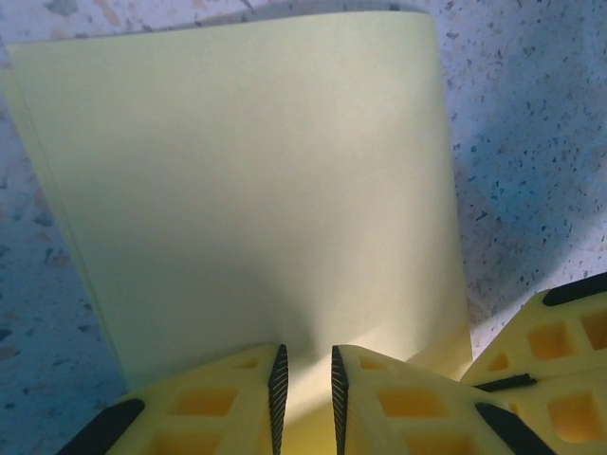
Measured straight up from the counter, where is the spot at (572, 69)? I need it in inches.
0.0
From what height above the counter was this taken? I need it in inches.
3.1
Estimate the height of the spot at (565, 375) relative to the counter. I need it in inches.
1.5
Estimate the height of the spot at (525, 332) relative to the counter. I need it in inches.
0.9
